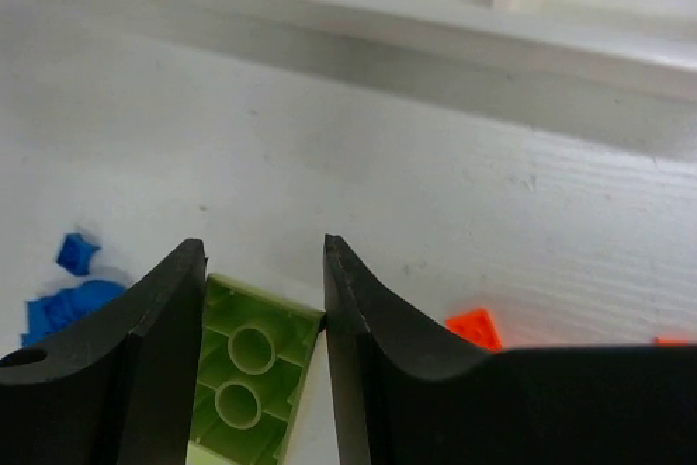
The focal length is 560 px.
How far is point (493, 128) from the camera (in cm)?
20.9
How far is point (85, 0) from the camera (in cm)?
28.5
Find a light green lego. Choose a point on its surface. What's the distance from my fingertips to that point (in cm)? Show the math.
Where the fingertips would meet: pixel (265, 250), depth: about 14.9 cm
Light green lego: pixel (259, 339), depth: about 14.4 cm
Forward = object depth - fingertip depth = 14.4 - 14.9 = -0.5 cm
Right of the fingertips: about -0.2 cm
Down from the fingertips: about 2.3 cm
Straight-line distance = sqrt(forward^2 + right^2 + down^2) = sqrt((-0.5)^2 + (-0.2)^2 + 2.3^2) = 2.4 cm
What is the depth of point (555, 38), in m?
0.146
